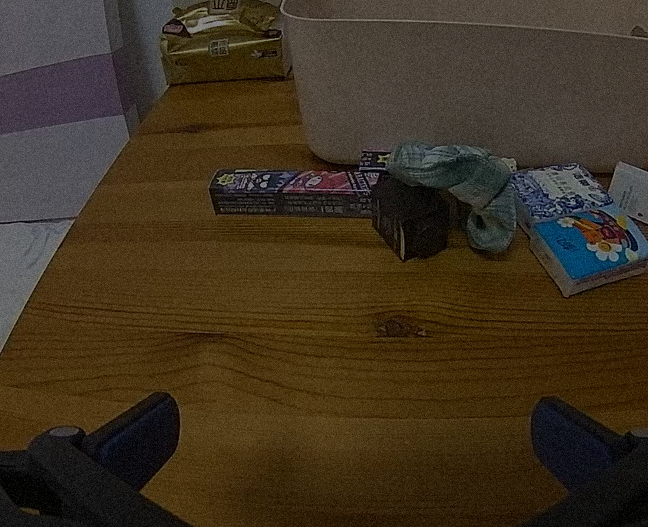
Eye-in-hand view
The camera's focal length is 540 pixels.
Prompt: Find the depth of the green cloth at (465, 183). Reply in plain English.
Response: Looking through the camera, the green cloth at (465, 183) is about 272 millimetres away.

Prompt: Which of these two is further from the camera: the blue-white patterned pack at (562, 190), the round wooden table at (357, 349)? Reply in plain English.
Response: Between the blue-white patterned pack at (562, 190) and the round wooden table at (357, 349), the greater distance from the camera belongs to the blue-white patterned pack.

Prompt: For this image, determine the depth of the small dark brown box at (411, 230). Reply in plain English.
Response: From the look of it, the small dark brown box at (411, 230) is 301 millimetres from the camera.

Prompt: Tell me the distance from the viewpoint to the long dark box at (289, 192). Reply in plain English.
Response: Along the camera's viewing axis, the long dark box at (289, 192) is 340 millimetres out.

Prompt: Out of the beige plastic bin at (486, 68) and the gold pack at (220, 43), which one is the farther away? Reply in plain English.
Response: Of the beige plastic bin at (486, 68) and the gold pack at (220, 43), the one farther from the camera is the gold pack.

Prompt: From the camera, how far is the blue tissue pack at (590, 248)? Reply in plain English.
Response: Relative to the camera, the blue tissue pack at (590, 248) sits at a depth of 278 millimetres.

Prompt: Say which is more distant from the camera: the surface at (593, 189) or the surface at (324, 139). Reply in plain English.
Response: Depth comparison of the surface at (593, 189) and the surface at (324, 139): the farther is the surface at (324, 139).

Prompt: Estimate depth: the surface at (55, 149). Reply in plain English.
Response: The surface at (55, 149) is at a depth of 735 millimetres.

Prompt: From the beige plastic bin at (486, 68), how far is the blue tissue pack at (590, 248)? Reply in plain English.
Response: The straight-line distance between the beige plastic bin at (486, 68) and the blue tissue pack at (590, 248) is 126 millimetres.

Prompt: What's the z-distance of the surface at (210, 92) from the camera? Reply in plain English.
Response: The distance from the camera to the surface at (210, 92) is 519 millimetres.

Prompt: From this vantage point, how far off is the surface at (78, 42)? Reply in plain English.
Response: From the look of it, the surface at (78, 42) is 638 millimetres from the camera.

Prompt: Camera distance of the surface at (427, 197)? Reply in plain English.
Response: Measured from the camera, the surface at (427, 197) is 308 millimetres away.

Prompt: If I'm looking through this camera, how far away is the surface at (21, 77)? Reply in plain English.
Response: The photo places the surface at (21, 77) at a depth of 668 millimetres.

